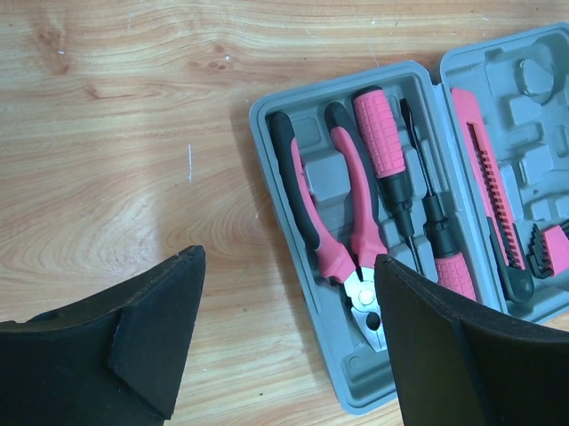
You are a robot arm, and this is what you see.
In a per-half count of items, which half's total, right or left, does the grey plastic tool case at [502, 70] not add to?
left
To extend this photo's scene beyond the thick pink-handled screwdriver at [453, 272], continuing away from the gripper, should I add canvas on the right or left edge?
right
